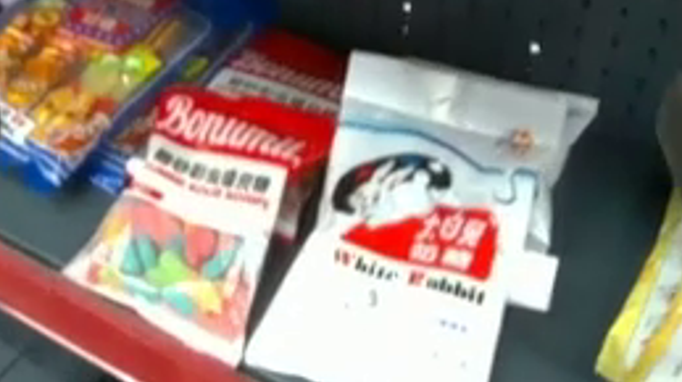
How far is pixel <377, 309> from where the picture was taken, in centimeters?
Pixel <377, 309> sits about 51.4 cm away.
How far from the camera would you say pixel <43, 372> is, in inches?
Its depth is about 35.7 in.
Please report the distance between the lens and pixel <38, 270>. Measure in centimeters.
55.4 cm or so.
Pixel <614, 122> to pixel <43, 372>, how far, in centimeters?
About 62.7 cm, straight-line.
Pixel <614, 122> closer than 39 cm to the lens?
no
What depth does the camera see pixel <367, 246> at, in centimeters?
Around 52.7 cm.
